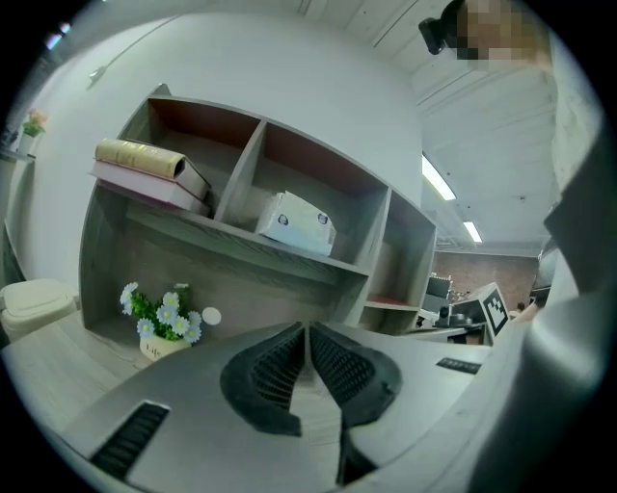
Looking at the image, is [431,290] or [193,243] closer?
[193,243]

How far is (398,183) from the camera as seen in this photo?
50.8 centimetres

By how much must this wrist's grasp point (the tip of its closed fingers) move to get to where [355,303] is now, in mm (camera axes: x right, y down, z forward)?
(95, 75, 194)

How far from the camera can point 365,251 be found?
12.89 inches

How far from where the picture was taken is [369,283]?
0.972 feet

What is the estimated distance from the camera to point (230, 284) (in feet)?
1.071

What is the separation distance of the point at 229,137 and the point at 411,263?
66.1 cm

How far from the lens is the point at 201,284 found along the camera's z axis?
0.992 ft

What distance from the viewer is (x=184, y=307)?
26.8cm

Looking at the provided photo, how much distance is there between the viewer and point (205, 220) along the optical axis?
19.6 cm

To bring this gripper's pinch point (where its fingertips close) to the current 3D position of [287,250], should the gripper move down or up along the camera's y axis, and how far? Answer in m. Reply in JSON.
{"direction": "up", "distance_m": 0.046}

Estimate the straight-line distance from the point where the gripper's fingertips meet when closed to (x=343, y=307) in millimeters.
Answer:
260

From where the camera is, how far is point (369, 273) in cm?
29.5

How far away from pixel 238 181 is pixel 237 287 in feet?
0.809

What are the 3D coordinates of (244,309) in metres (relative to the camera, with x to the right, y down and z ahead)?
(-0.166, 0.163, 0.338)

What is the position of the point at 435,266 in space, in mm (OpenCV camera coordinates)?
(3515, 554, 3294)

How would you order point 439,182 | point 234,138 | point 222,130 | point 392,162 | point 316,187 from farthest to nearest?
1. point 439,182
2. point 392,162
3. point 316,187
4. point 234,138
5. point 222,130

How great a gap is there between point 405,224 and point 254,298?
1.802ft

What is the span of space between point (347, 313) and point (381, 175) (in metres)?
0.482

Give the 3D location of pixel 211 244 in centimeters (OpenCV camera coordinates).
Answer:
(-22.7, -0.6, 30.2)

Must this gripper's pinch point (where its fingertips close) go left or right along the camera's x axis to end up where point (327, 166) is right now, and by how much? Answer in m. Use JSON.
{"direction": "right", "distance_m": 0.035}

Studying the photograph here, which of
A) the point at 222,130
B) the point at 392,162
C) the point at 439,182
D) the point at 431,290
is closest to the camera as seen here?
the point at 222,130

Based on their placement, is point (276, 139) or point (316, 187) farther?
point (316, 187)

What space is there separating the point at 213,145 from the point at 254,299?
419 millimetres

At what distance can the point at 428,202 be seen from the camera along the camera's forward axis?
7.329ft

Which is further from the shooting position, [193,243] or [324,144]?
[193,243]

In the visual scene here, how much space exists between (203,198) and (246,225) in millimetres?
120
